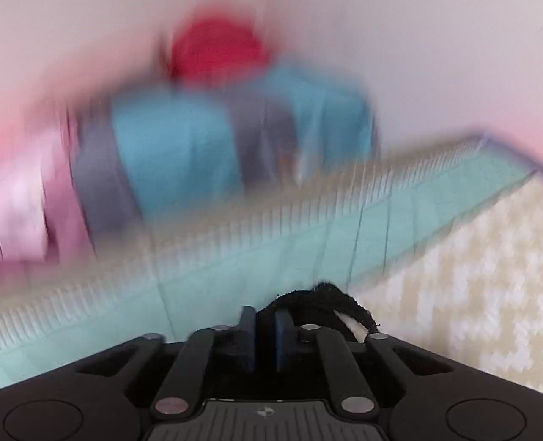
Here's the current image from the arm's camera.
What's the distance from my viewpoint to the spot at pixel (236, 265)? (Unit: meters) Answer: ~0.239 meters.
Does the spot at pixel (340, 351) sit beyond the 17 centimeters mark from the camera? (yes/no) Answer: No.
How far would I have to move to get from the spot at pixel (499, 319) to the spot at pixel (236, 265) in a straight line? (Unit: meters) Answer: ~0.198 meters.
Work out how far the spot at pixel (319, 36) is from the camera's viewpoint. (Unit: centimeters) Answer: ~91.0 centimeters.
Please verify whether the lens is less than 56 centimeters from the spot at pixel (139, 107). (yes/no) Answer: No.
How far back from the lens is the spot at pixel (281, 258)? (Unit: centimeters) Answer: ~24.1 centimeters.
